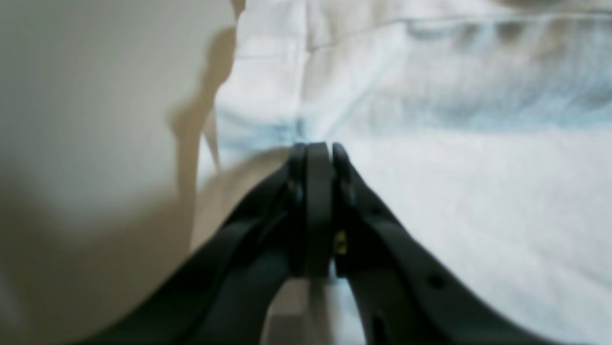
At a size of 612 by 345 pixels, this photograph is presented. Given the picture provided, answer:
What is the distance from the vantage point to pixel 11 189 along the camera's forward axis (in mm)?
180

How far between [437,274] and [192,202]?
4.54 inches

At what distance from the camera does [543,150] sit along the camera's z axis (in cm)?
12.7

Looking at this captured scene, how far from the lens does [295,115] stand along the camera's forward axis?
131mm

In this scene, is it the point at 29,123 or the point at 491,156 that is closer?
the point at 491,156

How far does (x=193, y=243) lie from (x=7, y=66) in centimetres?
16.8

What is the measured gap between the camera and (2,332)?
0.542 ft

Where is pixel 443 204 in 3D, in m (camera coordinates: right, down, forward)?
(0.057, 0.013, 0.128)

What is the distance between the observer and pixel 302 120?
132 millimetres

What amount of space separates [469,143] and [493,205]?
27 mm

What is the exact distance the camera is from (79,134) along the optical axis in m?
0.17

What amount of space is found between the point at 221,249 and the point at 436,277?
0.05 m

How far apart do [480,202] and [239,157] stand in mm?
103

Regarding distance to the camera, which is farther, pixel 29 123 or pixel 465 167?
pixel 29 123

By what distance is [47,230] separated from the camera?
169 millimetres

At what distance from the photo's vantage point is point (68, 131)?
0.578 ft

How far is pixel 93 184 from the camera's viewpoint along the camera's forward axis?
0.17 m

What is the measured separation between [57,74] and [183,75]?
8.3 cm

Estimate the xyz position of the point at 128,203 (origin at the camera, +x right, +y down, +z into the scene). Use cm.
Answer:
(-8.7, 1.6, 15.7)

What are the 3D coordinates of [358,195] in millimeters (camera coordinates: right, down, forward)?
(15, 7, 92)
